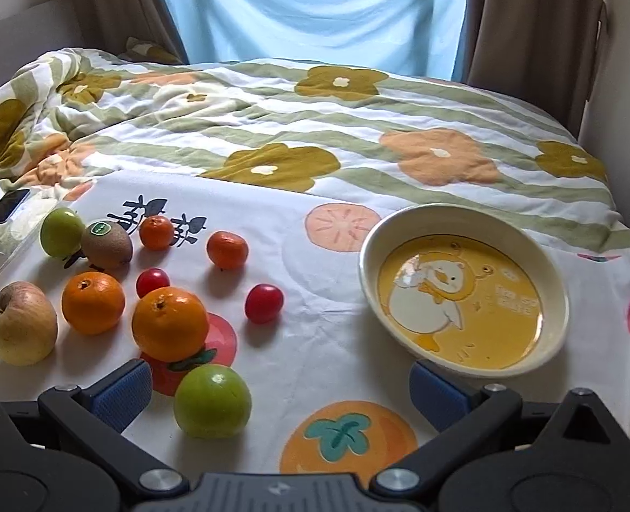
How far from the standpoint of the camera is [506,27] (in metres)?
1.139

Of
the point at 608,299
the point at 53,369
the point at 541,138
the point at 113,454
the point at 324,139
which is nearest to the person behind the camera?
the point at 113,454

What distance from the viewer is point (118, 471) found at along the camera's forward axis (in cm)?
5.5

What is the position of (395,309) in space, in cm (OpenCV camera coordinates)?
(6.9, 4.5, 33.8)

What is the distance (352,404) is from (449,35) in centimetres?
155.7

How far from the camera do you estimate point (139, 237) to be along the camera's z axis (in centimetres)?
38.6

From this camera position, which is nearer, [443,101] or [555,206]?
[555,206]

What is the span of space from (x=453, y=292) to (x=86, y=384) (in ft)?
1.073

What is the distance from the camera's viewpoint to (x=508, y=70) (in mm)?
1252

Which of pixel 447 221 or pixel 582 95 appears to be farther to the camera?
pixel 582 95

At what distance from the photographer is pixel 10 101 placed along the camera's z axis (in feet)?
2.614

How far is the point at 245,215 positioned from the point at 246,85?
2.994ft

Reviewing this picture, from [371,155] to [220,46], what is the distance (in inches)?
44.00

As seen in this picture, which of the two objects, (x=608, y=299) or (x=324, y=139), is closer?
(x=608, y=299)

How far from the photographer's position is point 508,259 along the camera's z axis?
38.3 cm

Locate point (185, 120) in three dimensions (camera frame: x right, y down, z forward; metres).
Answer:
(-0.345, -0.370, 1.014)

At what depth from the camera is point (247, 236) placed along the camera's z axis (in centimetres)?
41.1

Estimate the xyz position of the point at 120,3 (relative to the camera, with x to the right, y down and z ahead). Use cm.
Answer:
(-82.7, -114.3, 138.7)

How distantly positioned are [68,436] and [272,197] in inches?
16.13

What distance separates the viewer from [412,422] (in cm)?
27.0

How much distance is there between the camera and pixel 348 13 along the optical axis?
1.389 m

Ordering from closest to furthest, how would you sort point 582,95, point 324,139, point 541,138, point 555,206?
1. point 555,206
2. point 324,139
3. point 541,138
4. point 582,95

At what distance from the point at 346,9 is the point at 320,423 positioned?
155.9 centimetres
